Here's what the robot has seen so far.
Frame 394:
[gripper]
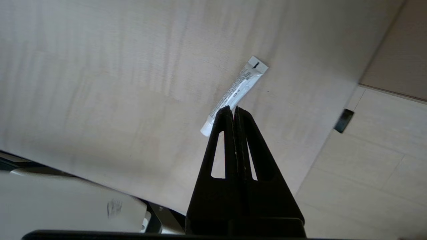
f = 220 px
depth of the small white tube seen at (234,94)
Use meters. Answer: 0.175 meters
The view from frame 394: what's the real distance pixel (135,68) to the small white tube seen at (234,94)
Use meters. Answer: 0.088 meters
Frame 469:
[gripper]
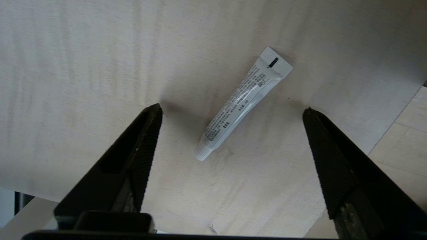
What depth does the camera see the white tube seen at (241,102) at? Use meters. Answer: 0.117 meters
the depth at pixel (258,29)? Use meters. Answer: 0.108 meters
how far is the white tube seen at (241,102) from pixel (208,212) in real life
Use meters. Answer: 0.100 meters
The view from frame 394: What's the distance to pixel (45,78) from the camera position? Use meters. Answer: 0.194 meters
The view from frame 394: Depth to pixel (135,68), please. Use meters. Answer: 0.184 meters
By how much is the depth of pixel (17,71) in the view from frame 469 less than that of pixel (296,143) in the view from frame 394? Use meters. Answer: 0.063 meters
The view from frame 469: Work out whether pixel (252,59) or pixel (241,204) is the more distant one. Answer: Pixel (241,204)
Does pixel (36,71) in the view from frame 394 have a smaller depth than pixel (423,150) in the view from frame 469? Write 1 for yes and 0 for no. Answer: 1
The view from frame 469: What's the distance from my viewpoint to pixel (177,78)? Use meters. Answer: 0.123 meters
